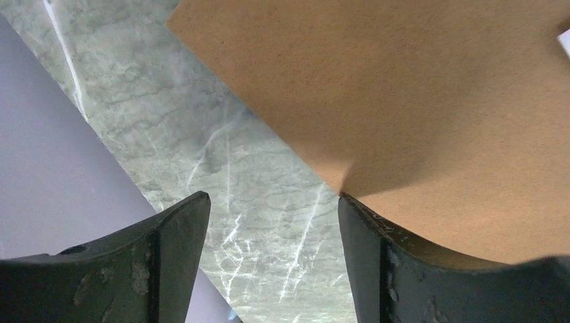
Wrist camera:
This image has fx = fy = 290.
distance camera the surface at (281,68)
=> The surface at (281,68) sits about 4.5 inches away.
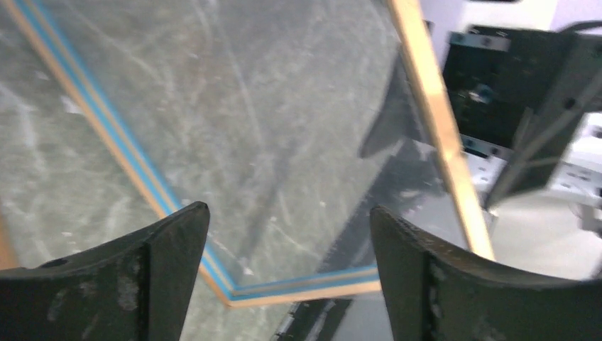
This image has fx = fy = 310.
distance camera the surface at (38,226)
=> The surface at (38,226) sits about 12.1 inches away.
